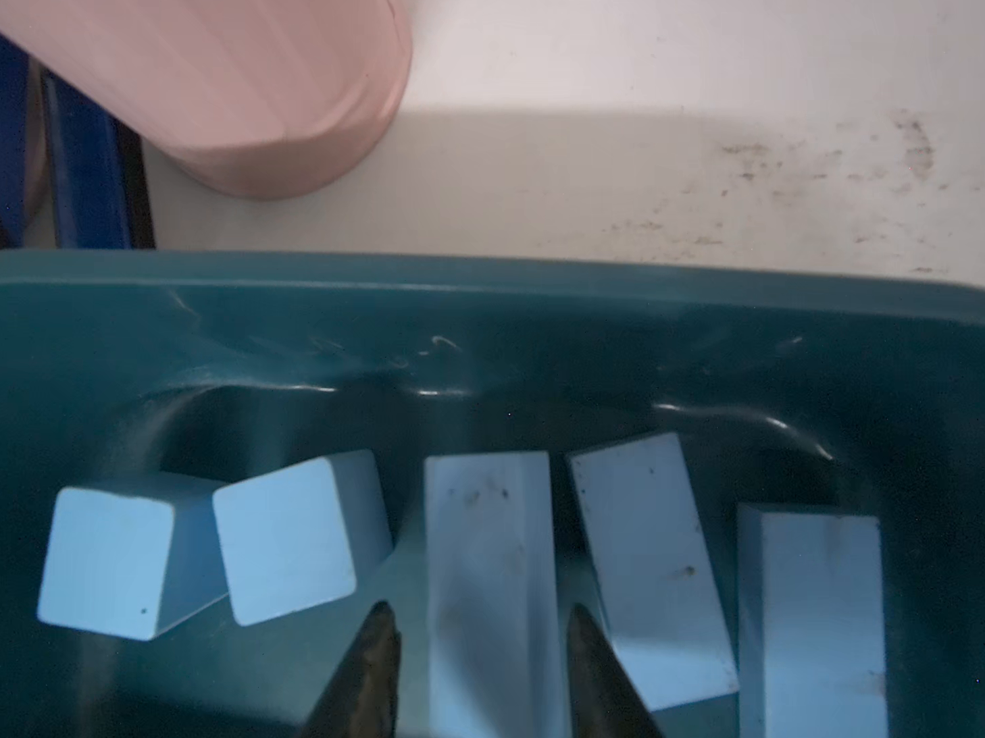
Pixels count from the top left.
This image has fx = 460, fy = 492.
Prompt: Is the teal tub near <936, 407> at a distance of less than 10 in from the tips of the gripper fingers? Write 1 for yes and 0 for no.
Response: 1

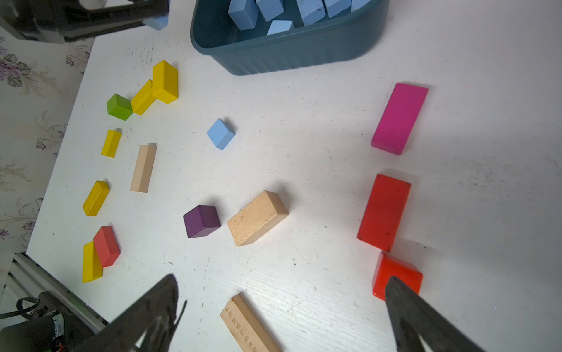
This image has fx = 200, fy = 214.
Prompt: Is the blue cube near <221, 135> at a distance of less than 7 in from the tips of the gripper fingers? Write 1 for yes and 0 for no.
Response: 0

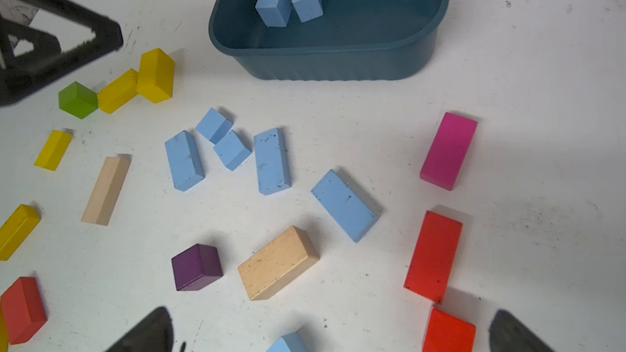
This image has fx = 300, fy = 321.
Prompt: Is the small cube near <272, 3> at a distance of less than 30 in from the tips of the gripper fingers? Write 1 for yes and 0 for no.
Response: 1

